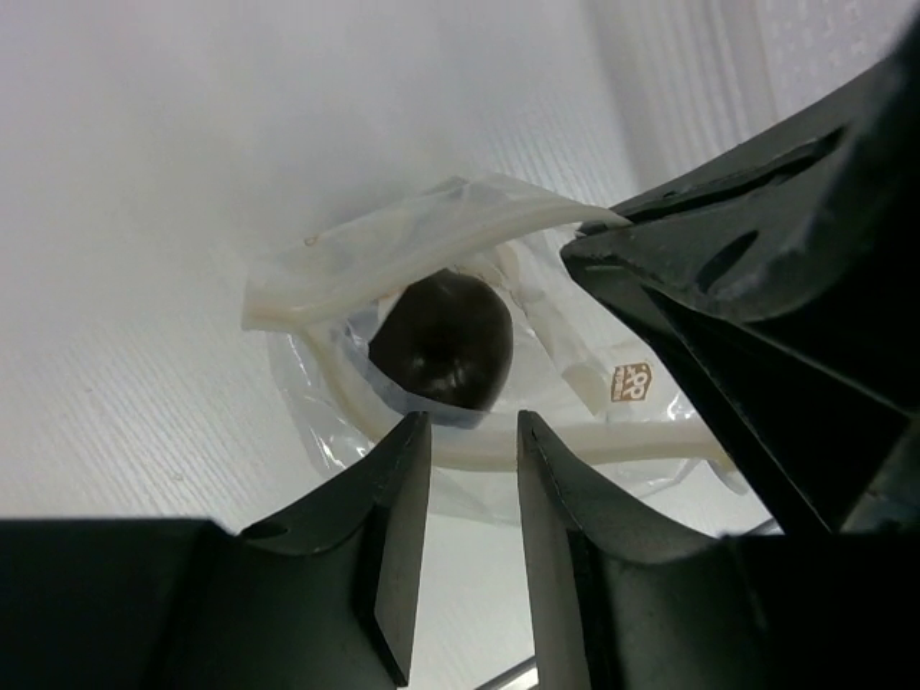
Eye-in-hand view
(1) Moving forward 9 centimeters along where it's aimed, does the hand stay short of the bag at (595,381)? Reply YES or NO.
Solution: NO.
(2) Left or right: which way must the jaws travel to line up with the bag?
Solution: Right.
